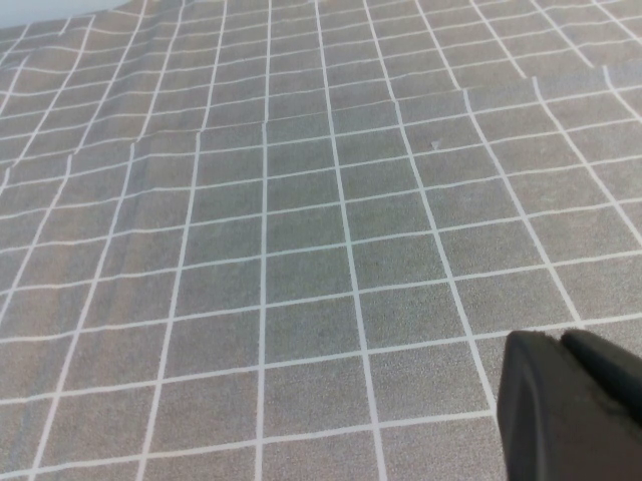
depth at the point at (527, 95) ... 40.1 cm
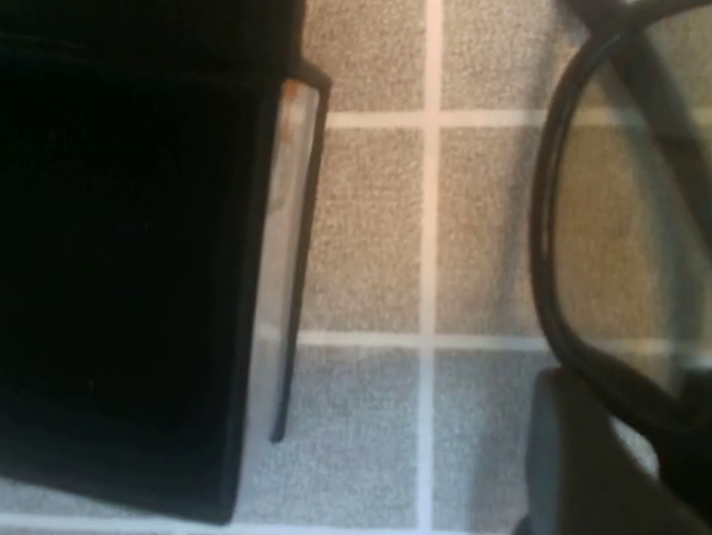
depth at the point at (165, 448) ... 10.5 cm
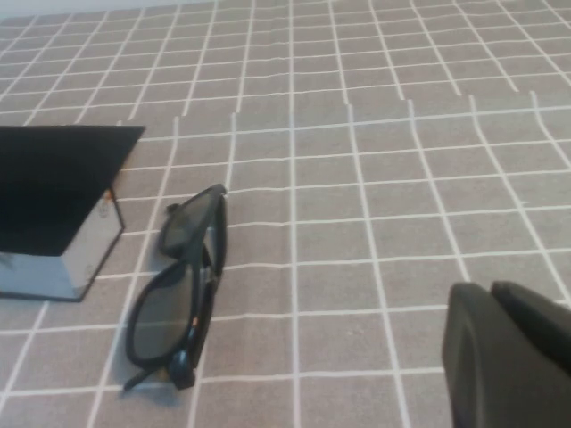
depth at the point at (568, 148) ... 39.3 cm
